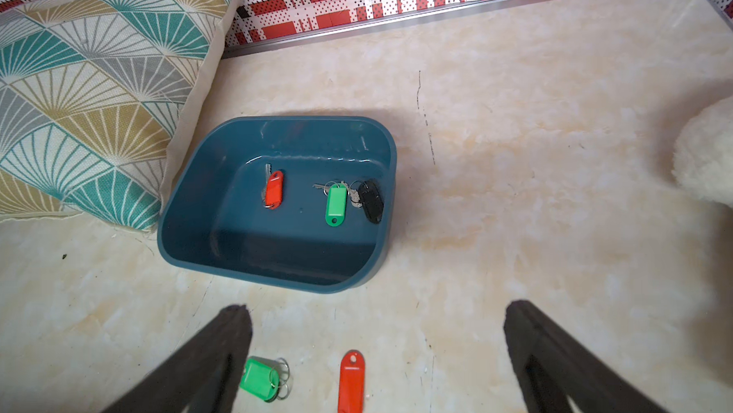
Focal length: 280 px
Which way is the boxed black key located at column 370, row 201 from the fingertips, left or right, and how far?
Left 7 mm.
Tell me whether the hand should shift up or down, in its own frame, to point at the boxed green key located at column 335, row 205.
Down.
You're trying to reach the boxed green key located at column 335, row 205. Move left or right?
Left.
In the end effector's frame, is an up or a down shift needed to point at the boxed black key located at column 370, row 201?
Down.
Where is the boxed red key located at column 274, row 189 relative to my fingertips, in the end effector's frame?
Left 129 mm, down 90 mm, forward 236 mm.
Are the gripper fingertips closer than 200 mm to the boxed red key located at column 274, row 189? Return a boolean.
False
